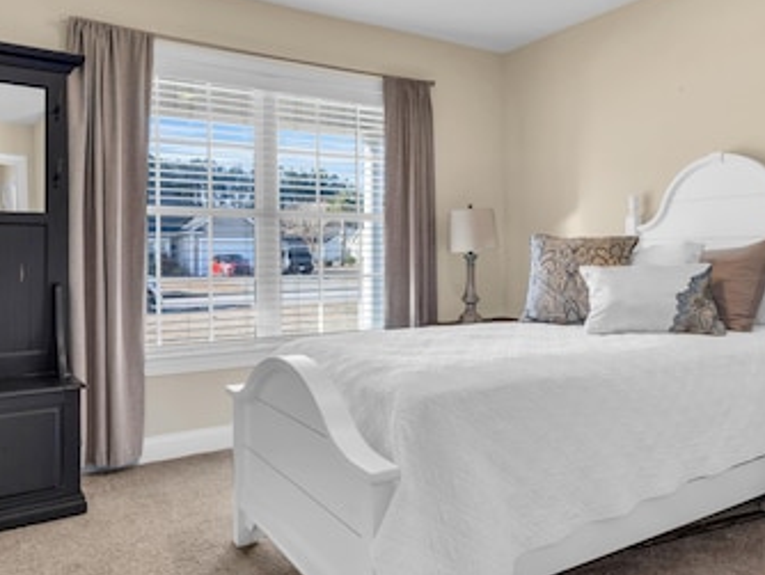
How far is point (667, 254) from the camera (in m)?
3.260
